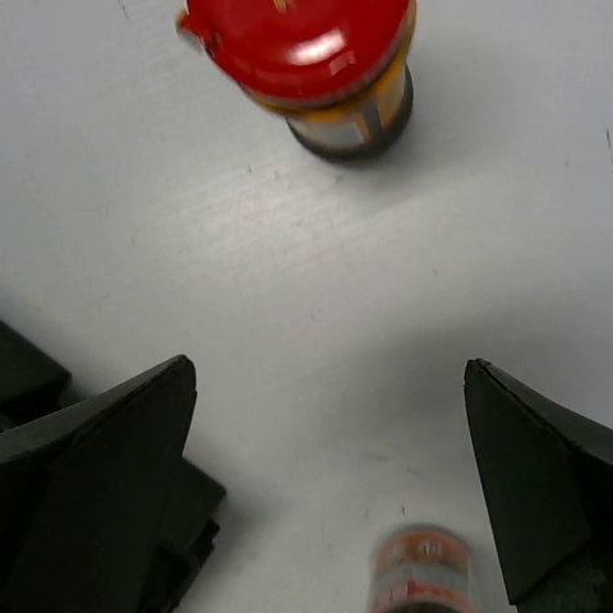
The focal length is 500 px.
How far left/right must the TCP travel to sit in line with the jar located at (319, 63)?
0.1 inches left or so.
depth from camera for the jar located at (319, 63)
Roughly 5.5 inches from the viewpoint.
